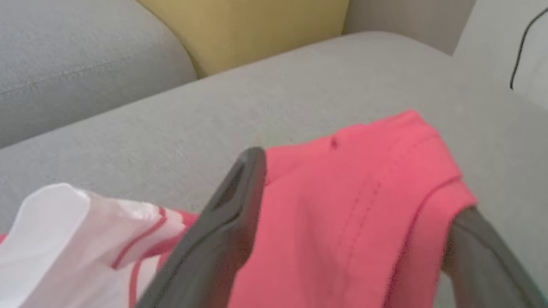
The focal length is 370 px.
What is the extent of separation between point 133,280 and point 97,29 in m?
0.436

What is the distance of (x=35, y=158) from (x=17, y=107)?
16.5 cm

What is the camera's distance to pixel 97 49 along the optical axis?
525 mm

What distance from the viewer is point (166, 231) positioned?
0.224 meters

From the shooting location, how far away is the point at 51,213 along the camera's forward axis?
19.2 centimetres

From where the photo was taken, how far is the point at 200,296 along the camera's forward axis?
70 mm

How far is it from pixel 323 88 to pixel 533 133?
27.0 centimetres

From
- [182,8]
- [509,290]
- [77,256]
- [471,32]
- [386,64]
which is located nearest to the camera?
[509,290]

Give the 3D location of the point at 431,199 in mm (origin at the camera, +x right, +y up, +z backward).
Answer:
(37, -11, -83)

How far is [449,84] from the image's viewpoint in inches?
18.98

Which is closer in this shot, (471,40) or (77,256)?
(77,256)

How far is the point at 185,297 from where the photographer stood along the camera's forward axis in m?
0.069

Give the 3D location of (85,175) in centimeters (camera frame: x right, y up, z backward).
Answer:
(-14.9, -1.6, -32.5)

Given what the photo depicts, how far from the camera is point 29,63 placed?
19.07 inches

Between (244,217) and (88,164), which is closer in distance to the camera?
(244,217)

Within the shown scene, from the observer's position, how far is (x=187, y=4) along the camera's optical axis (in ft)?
1.984

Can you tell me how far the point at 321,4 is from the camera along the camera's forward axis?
2.122 ft

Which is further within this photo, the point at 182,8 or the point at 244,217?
the point at 182,8

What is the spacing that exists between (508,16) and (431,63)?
394 millimetres

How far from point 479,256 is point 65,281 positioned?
19.9cm

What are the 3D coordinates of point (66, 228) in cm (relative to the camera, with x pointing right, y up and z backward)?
(-9.6, -3.5, -19.3)

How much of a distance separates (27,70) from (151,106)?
0.187 meters

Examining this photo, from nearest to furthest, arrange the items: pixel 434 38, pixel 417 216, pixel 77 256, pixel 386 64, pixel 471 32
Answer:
pixel 417 216 < pixel 77 256 < pixel 386 64 < pixel 434 38 < pixel 471 32
